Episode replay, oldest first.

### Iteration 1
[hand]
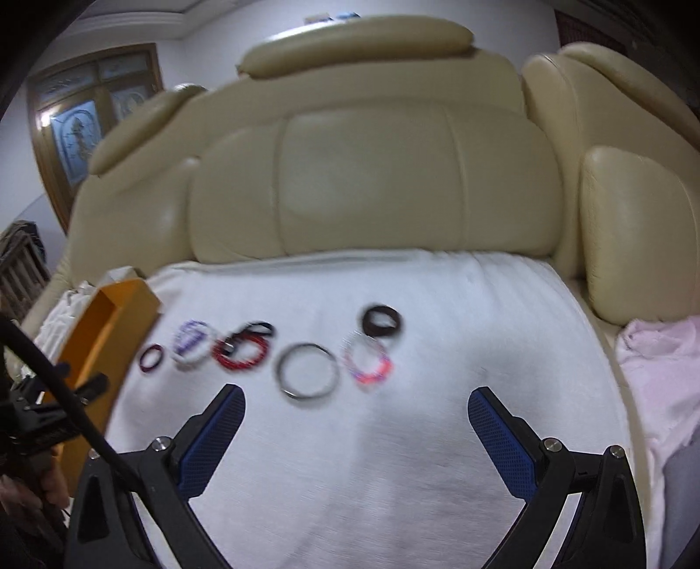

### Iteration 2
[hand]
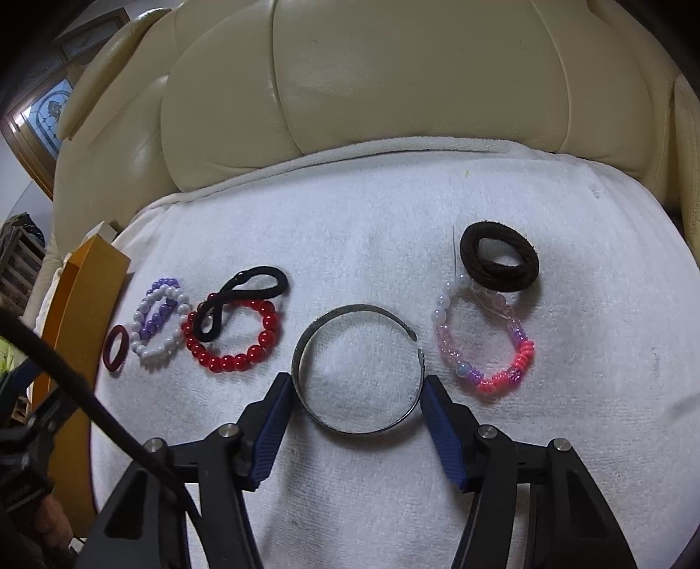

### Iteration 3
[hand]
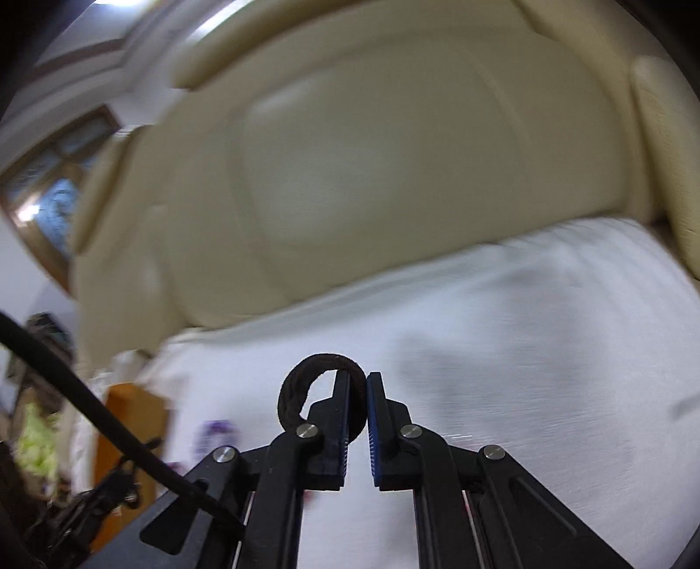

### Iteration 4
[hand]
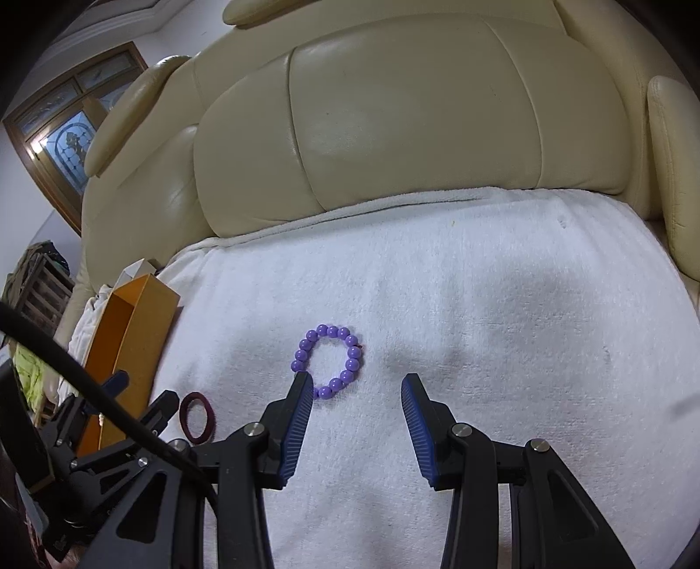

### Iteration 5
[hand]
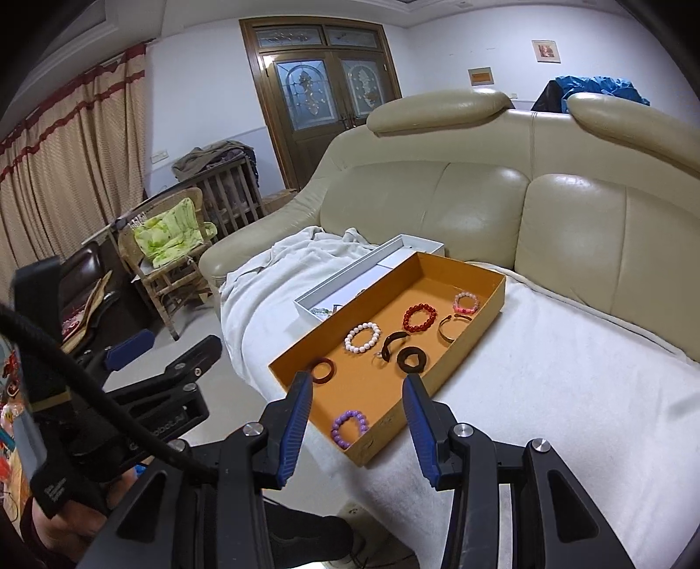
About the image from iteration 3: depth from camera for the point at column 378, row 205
227 millimeters

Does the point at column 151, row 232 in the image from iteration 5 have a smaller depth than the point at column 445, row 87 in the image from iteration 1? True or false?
false

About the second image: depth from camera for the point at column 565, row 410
87 millimeters

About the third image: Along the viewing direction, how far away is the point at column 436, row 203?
218 millimeters

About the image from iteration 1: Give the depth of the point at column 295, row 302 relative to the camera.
332 millimeters

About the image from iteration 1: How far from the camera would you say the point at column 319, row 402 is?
230 millimeters

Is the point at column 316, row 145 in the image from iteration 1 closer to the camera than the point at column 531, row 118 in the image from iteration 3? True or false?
false

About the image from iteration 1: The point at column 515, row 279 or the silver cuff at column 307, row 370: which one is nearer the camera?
the silver cuff at column 307, row 370

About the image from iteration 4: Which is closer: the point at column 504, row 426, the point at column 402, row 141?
the point at column 504, row 426

